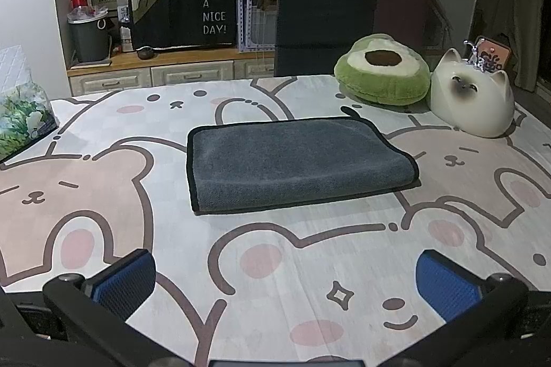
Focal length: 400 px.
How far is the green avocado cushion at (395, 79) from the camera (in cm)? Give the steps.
Real span ≈ 15.9 cm
Endpoints: (349, 51), (424, 97)
Apparent span = √((424 − 349)² + (97 − 51)²) = 88 px
Distance from the camera = focal length × real span / apparent span = 400 × 15.9 / 88 = 72.3 cm
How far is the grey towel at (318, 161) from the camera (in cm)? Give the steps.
Real span ≈ 29.4 cm
Endpoints: (187, 172), (405, 154)
Apparent span = √((405 − 187)² + (172 − 154)²) = 219 px
Distance from the camera = focal length × real span / apparent span = 400 × 29.4 / 219 = 53.7 cm
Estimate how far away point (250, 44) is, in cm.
221.9
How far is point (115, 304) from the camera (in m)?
0.107
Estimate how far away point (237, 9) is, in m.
2.095
